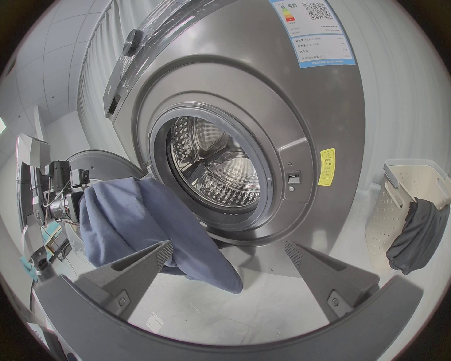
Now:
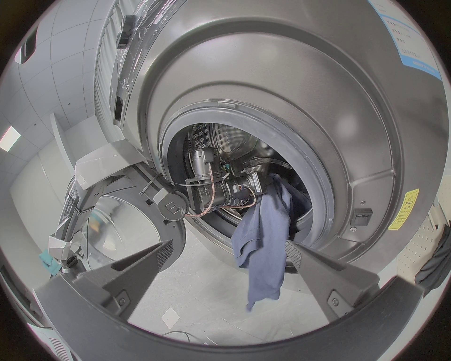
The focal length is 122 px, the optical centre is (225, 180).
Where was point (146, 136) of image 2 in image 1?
[137, 128]
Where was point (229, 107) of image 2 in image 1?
[198, 106]
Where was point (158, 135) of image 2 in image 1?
[148, 127]
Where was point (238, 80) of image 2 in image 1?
[204, 91]
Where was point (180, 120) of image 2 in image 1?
[167, 114]
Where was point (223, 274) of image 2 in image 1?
hidden
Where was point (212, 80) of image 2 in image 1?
[189, 90]
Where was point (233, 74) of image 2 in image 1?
[201, 87]
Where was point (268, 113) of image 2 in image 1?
[220, 110]
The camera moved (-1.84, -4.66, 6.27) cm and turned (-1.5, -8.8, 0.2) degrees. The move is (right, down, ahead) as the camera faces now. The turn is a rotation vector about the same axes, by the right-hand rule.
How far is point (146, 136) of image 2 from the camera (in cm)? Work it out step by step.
In image 1: (137, 128)
Lens distortion: too large to triangulate
Depth ~ 22.5 cm
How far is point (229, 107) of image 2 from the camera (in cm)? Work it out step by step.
In image 1: (198, 106)
Lens distortion: too large to triangulate
Depth ~ 10.0 cm
